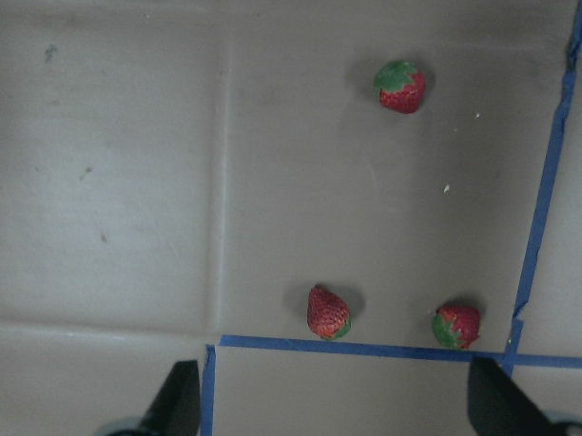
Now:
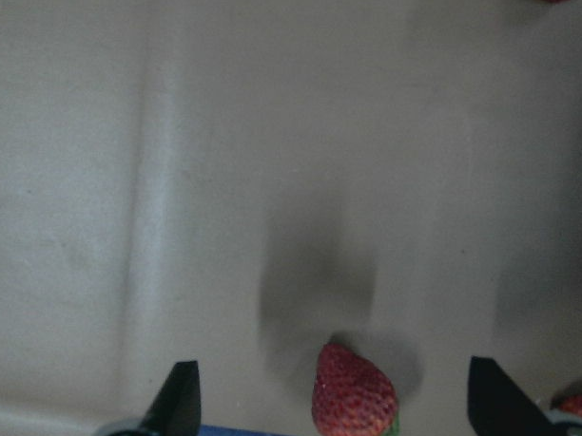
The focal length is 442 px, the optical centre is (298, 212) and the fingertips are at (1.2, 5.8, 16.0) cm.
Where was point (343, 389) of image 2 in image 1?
[321, 307]
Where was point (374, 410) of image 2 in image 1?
[336, 315]
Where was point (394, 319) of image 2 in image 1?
[346, 272]
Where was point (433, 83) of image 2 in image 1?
[353, 154]
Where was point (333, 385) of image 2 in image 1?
[316, 305]
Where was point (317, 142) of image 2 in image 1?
[299, 188]
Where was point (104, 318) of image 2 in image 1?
[196, 284]
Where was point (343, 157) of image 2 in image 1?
[313, 194]
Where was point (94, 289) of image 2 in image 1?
[191, 269]
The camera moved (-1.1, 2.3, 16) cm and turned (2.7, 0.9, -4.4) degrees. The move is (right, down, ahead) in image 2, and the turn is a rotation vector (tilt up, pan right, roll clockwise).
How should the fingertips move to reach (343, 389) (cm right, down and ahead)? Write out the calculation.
Match in image 1: (321, 307)
Lens distortion: small
Corrected for the turn = (321, 307) rotated by (-2.7, -0.9, 4.4) degrees = (306, 330)
Parallax in y = 330 - 389 = -59 px
Pixels from centre = 330 - 212 = 118 px
Depth = (focal length · move down - pixels from centre · move ahead) / parallax = (442 · 2.3 - 118 · 16) / (-59) = (1016.6 - 1888) / (-59) = -871.4 / (-59) = 14.8 cm
Right of the camera = (x - centre x) · depth / focal length = (343 - 298) · 14.8 / 442 = 1.5 cm
Down from the camera = (y - centre y) · depth / focal length = (389 - 212) · 14.8 / 442 = 5.9 cm
Offset = (right, down, depth) - fingertips = (1.5, 5.9, 14.8) - (1.2, 5.8, 16.0) = (0.3, 0.1, -1.2) cm
Is that point where the fingertips would close? yes
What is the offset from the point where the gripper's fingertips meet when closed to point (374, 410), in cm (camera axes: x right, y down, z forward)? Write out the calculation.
Match in image 1: (336, 315)
Lens distortion: small
Corrected for the turn = (336, 315) rotated by (-2.7, -0.9, 4.4) degrees = (321, 339)
Parallax in y = 339 - 410 = -71 px
Pixels from centre = 339 - 212 = 127 px
Depth = (focal length · move down - pixels from centre · move ahead) / parallax = (442 · 2.3 - 127 · 16) / (-71) = (1016.6 - 2032) / (-71) = -1015.4 / (-71) = 14.3 cm
Right of the camera = (x - centre x) · depth / focal length = (374 - 298) · 14.3 / 442 = 2.5 cm
Down from the camera = (y - centre y) · depth / focal length = (410 - 212) · 14.3 / 442 = 6.4 cm
Offset = (right, down, depth) - fingertips = (2.5, 6.4, 14.3) - (1.2, 5.8, 16.0) = (1.3, 0.6, -1.7) cm
Is that point where the fingertips would close? yes
